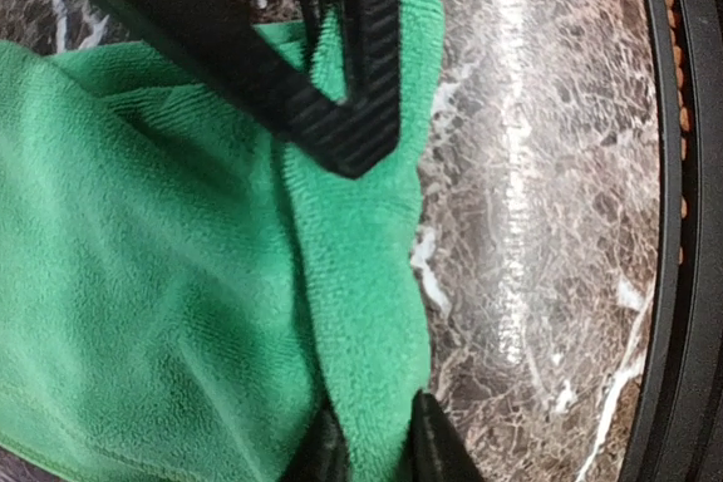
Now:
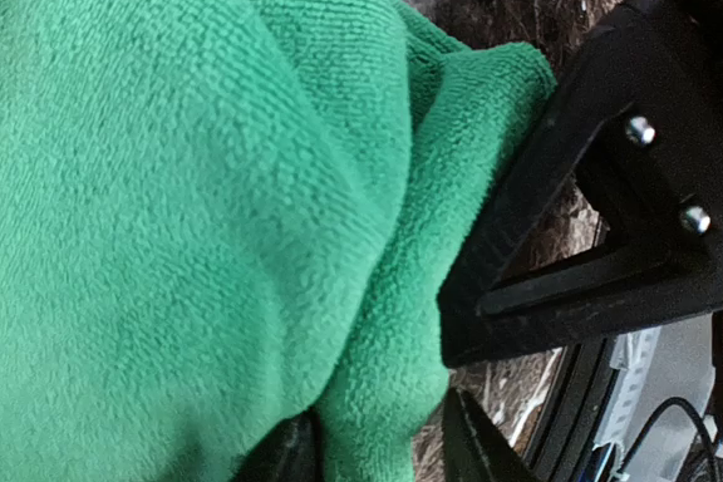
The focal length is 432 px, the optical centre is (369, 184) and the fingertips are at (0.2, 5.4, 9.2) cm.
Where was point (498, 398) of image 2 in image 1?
[557, 376]
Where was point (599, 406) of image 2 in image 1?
out of view
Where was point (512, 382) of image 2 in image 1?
[574, 355]
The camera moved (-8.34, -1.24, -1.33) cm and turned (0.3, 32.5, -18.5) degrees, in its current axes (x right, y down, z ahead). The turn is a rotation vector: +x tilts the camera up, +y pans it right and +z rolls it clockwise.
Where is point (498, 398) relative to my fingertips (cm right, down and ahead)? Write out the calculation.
In image 1: (557, 376)
Lens distortion: noticeable, but triangulation still works here
Corrected for the turn = (557, 376) rotated by (-0.3, -32.5, 18.5) degrees = (237, 381)
Parallax in x = 237 - 498 = -261 px
Pixels from centre = 237 - 369 = -132 px
Depth = (focal length * move right - pixels from centre * move ahead) / parallax = (432 * (-8.34) - (-132) * (-1.33)) / (-261) = (-3602.88 - 175.56) / (-261) = -3778.44 / (-261) = 14.5 cm
Right of the camera ≈ 4.9 cm
Down from the camera ≈ 8.1 cm
Offset = (right, down, depth) - fingertips = (4.9, 8.1, 14.5) - (0.2, 5.4, 9.2) = (4.7, 2.7, 5.3) cm
Between the fingers? no
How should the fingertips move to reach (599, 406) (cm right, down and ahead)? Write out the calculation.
In image 1: out of view, so can't triangulate
Depth by eye ≈ 19.7 cm
Right of the camera ≈ 12.9 cm
Down from the camera ≈ 12.5 cm
Offset = (right, down, depth) - fingertips = (12.9, 12.5, 19.7) - (0.2, 5.4, 9.2) = (12.7, 7.1, 10.5) cm
Between the fingers? no
